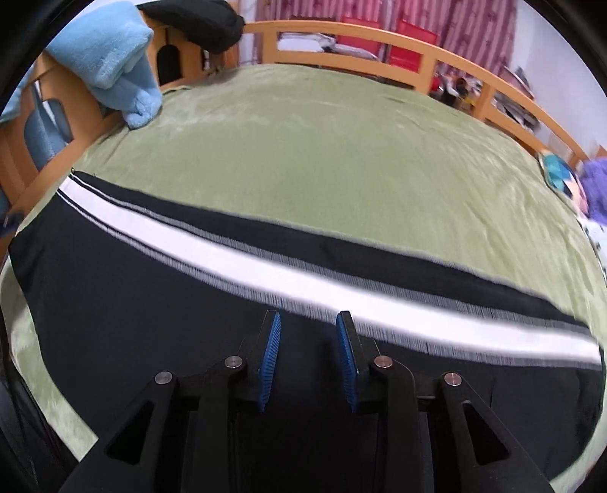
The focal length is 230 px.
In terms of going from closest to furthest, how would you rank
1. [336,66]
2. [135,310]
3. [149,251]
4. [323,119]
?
[135,310] < [149,251] < [323,119] < [336,66]

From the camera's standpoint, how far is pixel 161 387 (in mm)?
60

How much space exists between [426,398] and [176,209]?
0.895 feet

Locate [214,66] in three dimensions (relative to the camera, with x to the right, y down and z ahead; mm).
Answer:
(-424, -865, 729)

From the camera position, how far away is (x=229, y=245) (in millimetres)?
210

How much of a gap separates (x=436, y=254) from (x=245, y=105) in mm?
529

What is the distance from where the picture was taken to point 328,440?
0.124 meters

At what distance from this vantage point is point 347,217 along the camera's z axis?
0.850 ft

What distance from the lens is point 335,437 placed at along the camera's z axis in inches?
4.96

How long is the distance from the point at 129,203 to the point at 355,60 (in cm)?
94.1

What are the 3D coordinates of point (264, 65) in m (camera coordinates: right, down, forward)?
(-0.189, -0.830, 0.742)

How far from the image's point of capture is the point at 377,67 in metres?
0.670

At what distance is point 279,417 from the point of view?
13.3cm

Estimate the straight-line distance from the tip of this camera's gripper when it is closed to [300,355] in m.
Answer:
0.047

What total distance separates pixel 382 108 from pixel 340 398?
0.664m

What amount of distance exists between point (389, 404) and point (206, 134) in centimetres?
47.5

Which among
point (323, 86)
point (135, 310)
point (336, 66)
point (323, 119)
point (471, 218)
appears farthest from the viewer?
point (336, 66)

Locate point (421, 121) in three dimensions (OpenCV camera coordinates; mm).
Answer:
(308, -372, 505)

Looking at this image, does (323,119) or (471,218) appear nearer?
(471,218)

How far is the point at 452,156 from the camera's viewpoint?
406 mm

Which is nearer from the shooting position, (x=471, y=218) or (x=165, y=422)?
(x=165, y=422)

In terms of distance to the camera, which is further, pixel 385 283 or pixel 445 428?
pixel 385 283

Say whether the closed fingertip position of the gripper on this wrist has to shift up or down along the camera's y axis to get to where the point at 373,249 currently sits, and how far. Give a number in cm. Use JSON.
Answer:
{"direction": "up", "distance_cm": 4.5}

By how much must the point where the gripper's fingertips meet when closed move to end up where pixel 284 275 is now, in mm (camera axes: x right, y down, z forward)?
(-21, -22, 67)

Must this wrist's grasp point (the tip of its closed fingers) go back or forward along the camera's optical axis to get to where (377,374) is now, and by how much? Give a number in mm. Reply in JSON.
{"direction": "back", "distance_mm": 54}

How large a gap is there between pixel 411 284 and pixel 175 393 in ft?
0.626

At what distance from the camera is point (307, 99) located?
20.18 inches
